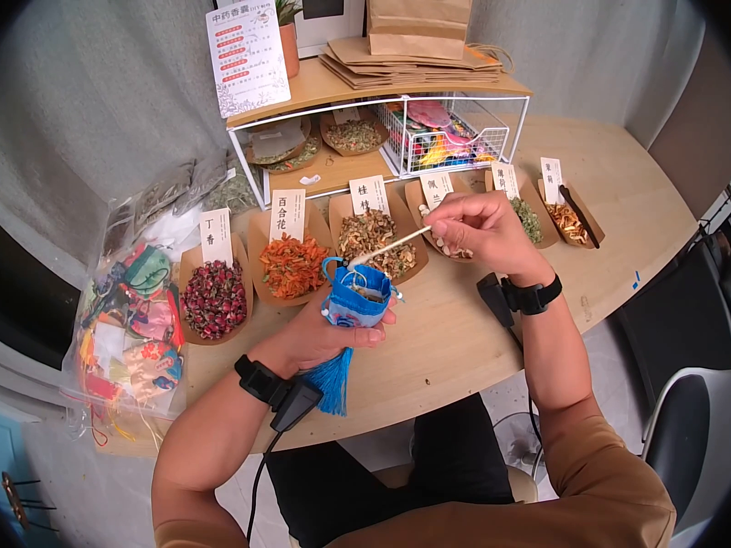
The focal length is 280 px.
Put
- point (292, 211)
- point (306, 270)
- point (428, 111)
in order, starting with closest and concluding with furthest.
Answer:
point (306, 270) < point (292, 211) < point (428, 111)

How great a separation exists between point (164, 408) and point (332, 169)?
476 millimetres

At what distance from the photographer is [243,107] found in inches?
11.92

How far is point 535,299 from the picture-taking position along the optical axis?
271mm

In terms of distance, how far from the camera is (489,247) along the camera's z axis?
24.9 cm

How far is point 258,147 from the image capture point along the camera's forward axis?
44.2 cm

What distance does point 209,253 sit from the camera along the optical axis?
1.296 ft

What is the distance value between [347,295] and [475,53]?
1.554 ft

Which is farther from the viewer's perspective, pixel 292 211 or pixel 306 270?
pixel 292 211

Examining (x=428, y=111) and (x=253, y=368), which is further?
(x=428, y=111)

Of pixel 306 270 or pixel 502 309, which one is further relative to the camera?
pixel 306 270

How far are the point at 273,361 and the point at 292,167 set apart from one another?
0.334 m

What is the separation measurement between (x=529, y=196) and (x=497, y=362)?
0.315 m

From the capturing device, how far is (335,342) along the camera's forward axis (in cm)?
27.8

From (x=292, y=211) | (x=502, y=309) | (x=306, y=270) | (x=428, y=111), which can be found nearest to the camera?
(x=502, y=309)

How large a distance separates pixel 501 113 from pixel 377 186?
0.473 m

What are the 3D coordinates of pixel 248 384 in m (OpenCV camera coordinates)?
(-0.124, 0.118, 0.265)

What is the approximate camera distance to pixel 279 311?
0.373 m

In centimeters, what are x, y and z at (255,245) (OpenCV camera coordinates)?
(-16.4, -4.3, 39.6)

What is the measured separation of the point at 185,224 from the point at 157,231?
0.074 metres

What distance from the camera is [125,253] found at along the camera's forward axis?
0.411 m

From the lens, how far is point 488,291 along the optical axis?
0.318 meters

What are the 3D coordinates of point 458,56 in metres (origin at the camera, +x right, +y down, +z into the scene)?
(0.153, -0.352, 0.333)
